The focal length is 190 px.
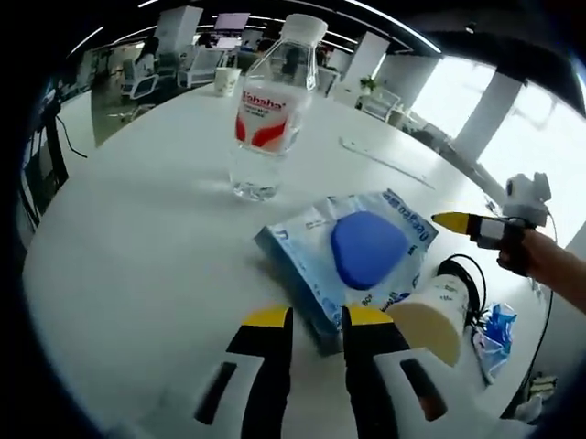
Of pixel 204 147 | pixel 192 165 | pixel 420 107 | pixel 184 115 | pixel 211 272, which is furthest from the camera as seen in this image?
pixel 420 107

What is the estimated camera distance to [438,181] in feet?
1.678

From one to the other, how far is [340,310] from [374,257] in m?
0.068

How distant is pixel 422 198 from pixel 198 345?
42.9cm

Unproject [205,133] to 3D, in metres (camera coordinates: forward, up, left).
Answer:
(0.253, 0.149, 0.171)

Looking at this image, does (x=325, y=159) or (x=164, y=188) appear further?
(x=325, y=159)

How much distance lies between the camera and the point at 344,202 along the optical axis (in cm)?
21.5

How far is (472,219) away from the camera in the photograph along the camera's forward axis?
0.174m

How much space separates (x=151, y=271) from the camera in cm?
10.9

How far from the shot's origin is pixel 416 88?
123.14 inches

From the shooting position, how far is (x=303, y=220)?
176 millimetres

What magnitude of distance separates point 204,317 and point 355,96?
3213mm

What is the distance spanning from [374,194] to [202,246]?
216mm

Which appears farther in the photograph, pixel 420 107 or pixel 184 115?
pixel 420 107

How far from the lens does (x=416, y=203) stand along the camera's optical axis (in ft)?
1.070

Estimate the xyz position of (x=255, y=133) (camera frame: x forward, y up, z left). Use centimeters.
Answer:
(13.2, 7.1, 4.3)

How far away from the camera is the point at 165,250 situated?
12.4 centimetres
